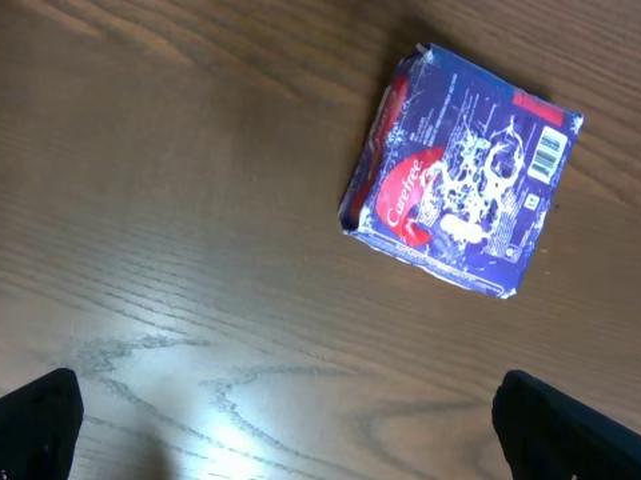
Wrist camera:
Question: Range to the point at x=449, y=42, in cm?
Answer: Roughly 32.0 cm

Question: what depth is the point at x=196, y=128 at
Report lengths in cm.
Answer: Roughly 29.1 cm

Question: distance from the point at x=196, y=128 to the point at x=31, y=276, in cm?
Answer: Roughly 15.1 cm

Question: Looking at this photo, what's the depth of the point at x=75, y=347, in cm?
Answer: Roughly 28.9 cm

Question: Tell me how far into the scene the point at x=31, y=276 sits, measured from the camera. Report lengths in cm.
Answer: Roughly 27.8 cm

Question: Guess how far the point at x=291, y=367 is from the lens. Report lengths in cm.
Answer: Roughly 32.2 cm

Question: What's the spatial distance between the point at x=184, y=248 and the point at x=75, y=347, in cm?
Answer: Roughly 10.3 cm

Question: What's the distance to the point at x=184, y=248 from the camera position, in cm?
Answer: Roughly 29.8 cm

